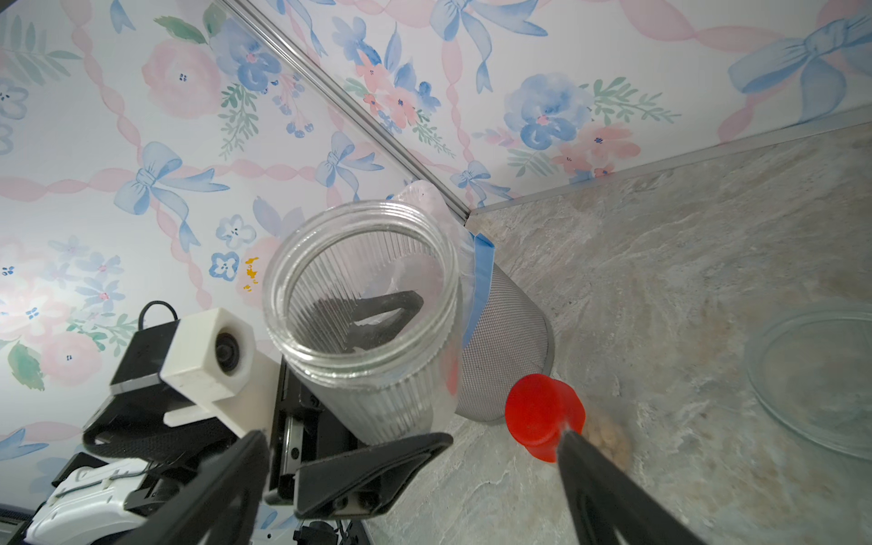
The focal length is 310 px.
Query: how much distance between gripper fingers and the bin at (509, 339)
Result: 33.2 cm
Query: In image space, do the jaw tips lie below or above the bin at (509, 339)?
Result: below
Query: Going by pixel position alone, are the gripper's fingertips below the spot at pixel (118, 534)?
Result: nope
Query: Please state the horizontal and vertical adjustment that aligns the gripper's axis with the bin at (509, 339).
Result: right 11.9 cm, down 16.5 cm
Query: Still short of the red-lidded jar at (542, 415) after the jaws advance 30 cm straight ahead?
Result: nope
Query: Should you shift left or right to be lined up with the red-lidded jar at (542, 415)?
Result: right
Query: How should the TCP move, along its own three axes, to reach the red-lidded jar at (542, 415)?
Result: right 11.6 cm, down 15.0 cm, forward 13.8 cm
